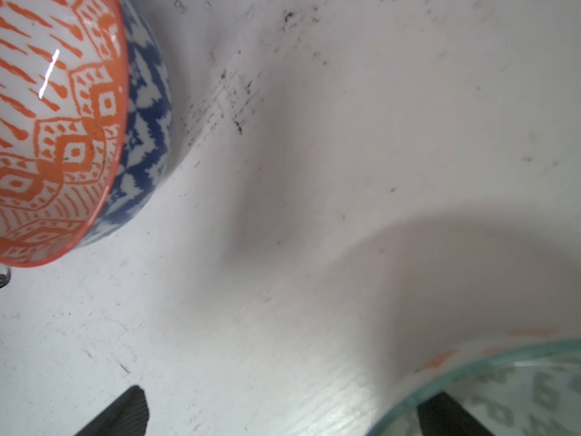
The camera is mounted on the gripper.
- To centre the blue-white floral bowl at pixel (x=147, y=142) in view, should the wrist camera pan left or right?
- Left.
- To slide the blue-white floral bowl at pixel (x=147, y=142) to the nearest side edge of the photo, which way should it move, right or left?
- Left.
